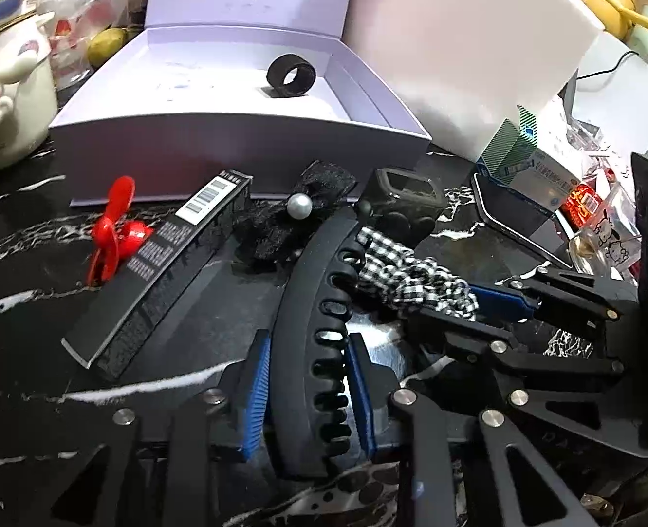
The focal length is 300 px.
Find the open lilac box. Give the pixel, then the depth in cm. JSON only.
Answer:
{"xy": [234, 143], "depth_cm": 14.1}

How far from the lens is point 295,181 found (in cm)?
17.4

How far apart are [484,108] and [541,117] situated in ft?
0.235

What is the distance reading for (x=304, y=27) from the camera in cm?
25.8

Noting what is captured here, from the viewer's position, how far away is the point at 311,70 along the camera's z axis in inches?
9.70

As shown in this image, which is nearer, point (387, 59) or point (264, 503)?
point (264, 503)

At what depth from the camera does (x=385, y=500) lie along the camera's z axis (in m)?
0.100

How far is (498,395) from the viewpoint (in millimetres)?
89

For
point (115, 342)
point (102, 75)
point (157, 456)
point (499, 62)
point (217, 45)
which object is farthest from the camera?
point (217, 45)

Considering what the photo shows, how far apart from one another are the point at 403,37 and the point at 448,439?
1.075 feet

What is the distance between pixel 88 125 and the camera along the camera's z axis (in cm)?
10.2

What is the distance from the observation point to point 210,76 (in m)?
0.255

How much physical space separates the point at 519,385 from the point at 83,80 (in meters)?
0.474

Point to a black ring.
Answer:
(291, 76)

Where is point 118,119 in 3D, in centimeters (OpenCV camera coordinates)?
(-9.8, -7.0, 10.7)

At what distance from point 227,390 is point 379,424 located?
4.6 cm

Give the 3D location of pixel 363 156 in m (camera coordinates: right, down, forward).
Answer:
(0.024, -0.063, 0.168)

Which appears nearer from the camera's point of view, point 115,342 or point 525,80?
point 115,342

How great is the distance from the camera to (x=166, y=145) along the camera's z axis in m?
0.129
